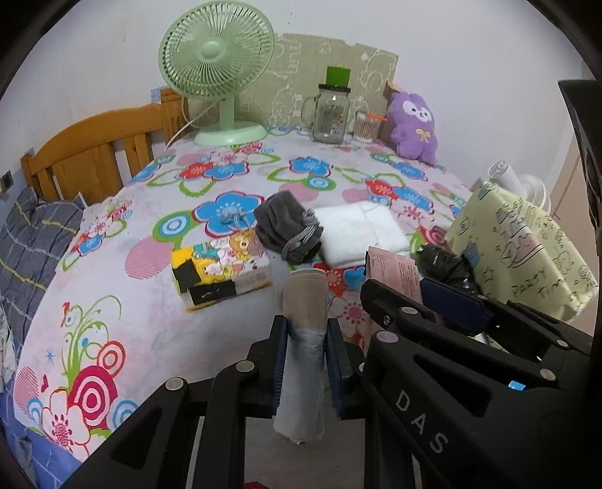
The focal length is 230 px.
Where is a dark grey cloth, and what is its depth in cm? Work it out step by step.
Pixel: (283, 221)
Edges: (260, 205), (316, 252)
Apparent size = √((316 − 260)² + (252 − 205)²) = 73 px
Real size ≈ 6.1 cm
Distance from the camera = focal length × real size / apparent size = 230 × 6.1 / 73 = 19.2 cm
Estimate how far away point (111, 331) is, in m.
0.134
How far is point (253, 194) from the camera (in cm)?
28.4
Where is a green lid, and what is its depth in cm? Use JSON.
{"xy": [337, 75], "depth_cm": 37.0}
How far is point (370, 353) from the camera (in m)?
0.063
